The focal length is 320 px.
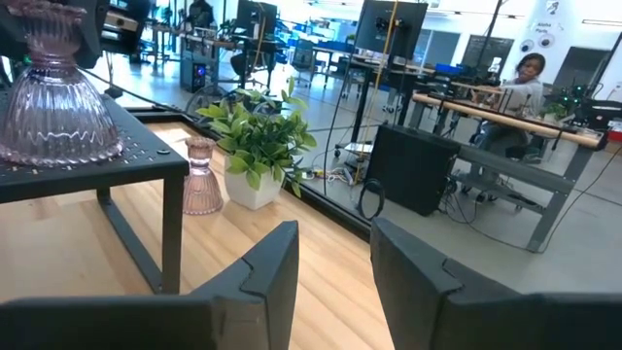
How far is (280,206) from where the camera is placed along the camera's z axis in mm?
491

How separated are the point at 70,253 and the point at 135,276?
0.250 feet

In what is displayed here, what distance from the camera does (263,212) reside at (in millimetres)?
465

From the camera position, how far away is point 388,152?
2.369 m

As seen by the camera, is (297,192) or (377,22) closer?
(297,192)

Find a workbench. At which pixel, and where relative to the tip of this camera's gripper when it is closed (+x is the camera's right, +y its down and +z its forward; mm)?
(503,119), offset (1278, -405, 1937)

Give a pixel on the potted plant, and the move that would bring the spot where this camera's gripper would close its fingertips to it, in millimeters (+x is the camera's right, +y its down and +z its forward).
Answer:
(255, 146), offset (-79, -59, 296)

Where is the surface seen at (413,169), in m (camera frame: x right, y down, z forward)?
(0.771, -0.060, 2.293)

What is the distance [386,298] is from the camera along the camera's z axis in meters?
0.089

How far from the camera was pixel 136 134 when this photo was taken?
26.2 centimetres

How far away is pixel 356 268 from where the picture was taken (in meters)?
0.389

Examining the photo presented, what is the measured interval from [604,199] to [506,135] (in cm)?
213.9

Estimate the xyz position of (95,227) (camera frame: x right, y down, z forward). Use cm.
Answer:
(-24.5, 5.7, 35.8)

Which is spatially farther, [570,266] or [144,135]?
[570,266]

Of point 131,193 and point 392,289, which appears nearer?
point 392,289

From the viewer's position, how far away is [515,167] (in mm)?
1969

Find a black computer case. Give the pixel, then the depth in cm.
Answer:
(413, 170), 229.5 cm

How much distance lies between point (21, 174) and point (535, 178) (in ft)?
7.722

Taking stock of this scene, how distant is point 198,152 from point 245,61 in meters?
4.262

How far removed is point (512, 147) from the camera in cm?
235.3
